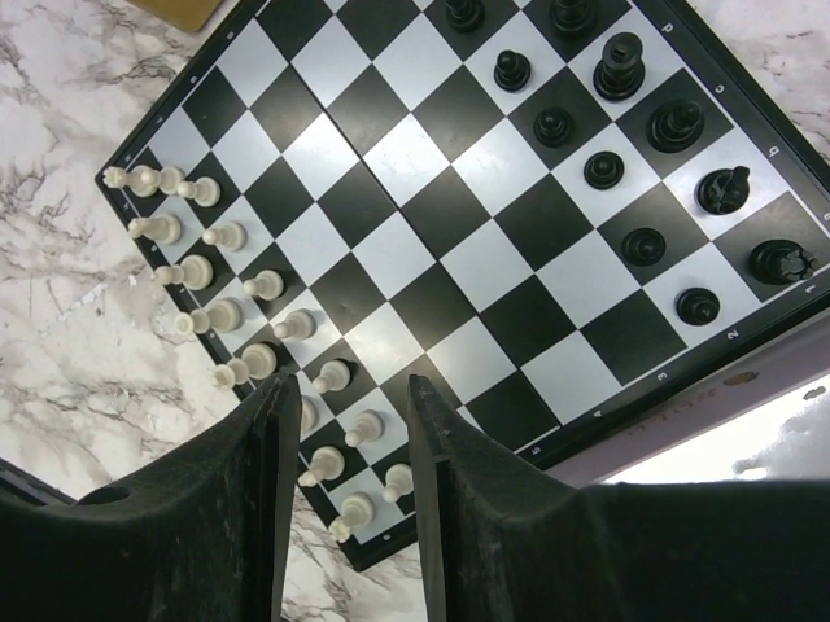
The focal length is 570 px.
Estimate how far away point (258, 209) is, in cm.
30.2
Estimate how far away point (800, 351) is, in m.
0.21
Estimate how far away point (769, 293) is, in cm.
22.2
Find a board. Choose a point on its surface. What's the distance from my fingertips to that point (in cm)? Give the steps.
Where the fingertips would meet: pixel (351, 386), depth ≈ 14.9 cm
Board: pixel (431, 226), depth ≈ 26.9 cm
Ahead = object depth - fingertip depth = 26.9 - 14.9 = 12.0 cm
Right of the fingertips ≈ 3.4 cm
Down from the fingertips ≈ -6.1 cm
Straight-line distance = √(ahead² + right² + down²) = √(12.0² + 3.4² + (-6.1)²) = 13.9 cm
